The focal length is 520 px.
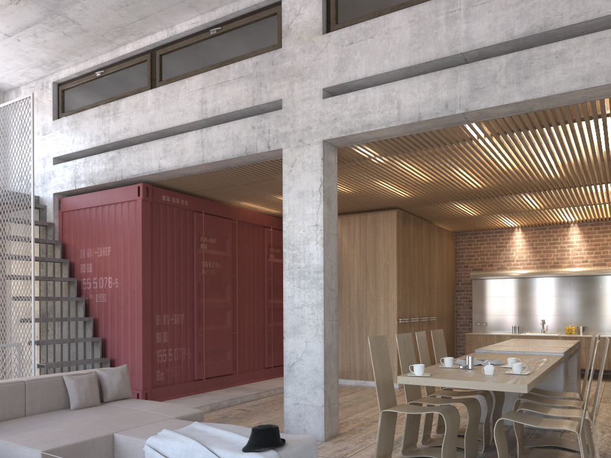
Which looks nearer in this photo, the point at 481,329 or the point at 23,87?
the point at 23,87

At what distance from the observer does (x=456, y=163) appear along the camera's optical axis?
6803 millimetres

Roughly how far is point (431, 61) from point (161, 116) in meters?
3.64

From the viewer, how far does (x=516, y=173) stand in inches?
296

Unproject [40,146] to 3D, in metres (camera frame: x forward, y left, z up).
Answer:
(8.65, 4.22, 1.30)

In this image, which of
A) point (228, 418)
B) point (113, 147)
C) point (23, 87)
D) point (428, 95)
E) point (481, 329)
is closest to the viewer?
point (428, 95)

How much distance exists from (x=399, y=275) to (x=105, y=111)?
5.47 m

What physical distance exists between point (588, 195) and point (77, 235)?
8144 mm

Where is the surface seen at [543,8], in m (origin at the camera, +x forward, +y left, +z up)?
(4.85, -2.05, 1.87)

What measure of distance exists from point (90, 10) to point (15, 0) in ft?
2.74

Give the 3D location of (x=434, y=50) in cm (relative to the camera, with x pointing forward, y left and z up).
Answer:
(532, -123, 168)

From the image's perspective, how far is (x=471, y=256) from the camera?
12631 millimetres

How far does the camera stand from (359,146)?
6.08 meters

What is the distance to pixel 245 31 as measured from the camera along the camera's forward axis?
22.2 ft

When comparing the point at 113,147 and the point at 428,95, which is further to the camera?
the point at 113,147

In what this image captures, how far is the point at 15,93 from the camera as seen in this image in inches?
360

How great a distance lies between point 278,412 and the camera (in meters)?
6.98

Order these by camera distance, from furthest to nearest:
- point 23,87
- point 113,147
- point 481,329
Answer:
point 481,329 → point 23,87 → point 113,147

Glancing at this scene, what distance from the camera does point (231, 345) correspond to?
28.6 feet

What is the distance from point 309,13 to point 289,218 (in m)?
2.23

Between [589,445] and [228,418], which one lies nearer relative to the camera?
[589,445]

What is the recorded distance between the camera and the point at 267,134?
6.27m

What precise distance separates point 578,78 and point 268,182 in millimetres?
4235
